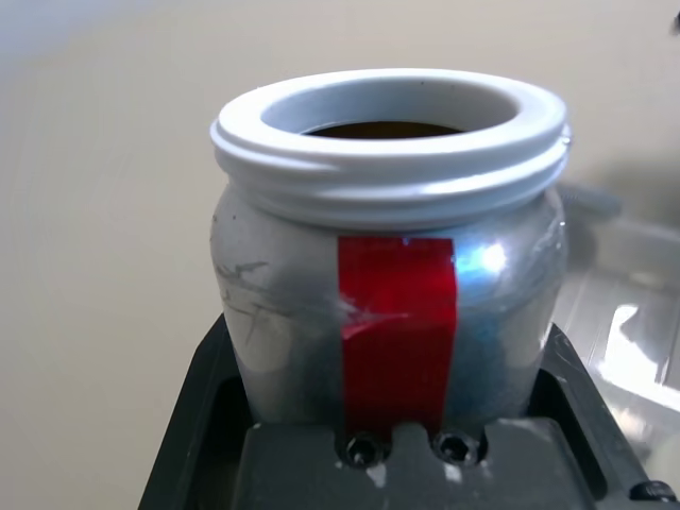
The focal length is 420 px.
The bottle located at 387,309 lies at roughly 57 millimeters from the camera.
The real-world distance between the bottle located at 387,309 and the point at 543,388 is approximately 41 millimeters.
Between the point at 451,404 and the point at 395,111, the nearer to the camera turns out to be the point at 451,404.
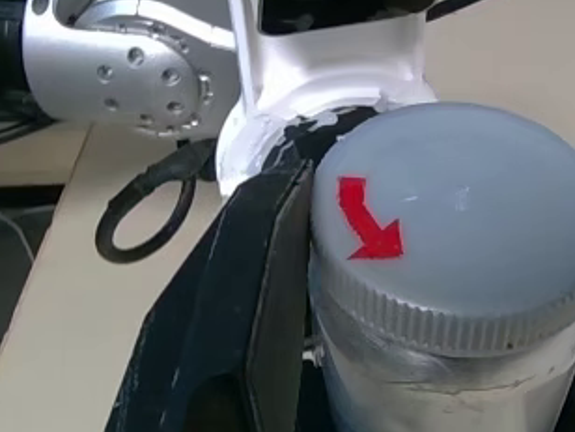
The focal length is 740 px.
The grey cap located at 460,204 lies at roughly 119 millimeters from the camera.
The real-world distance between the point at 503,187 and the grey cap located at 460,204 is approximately 9 millimeters.
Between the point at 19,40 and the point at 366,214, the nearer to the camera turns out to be the point at 366,214.
